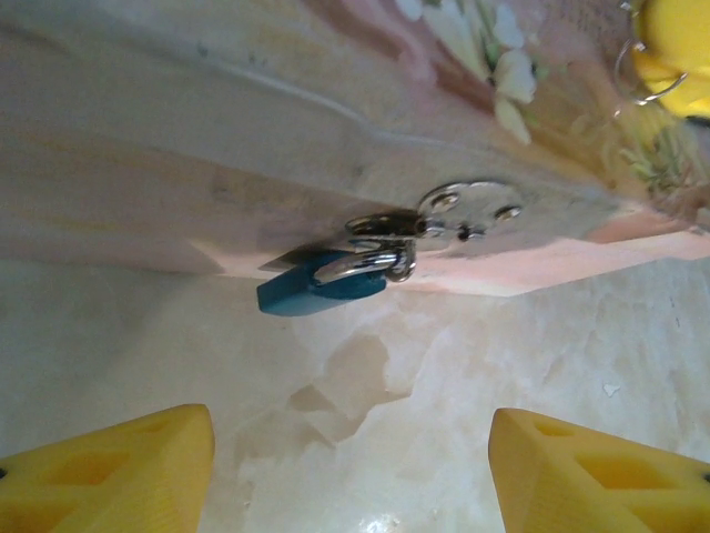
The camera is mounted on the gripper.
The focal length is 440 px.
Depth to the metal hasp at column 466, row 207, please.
3.0 in from the camera.
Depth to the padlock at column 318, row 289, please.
4.0 in from the camera.
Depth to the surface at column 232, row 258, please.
4.2 in from the camera.
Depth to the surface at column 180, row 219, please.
3.1 in from the camera.
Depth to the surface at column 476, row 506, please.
6.1 in from the camera.
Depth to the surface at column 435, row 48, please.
2.6 in from the camera.
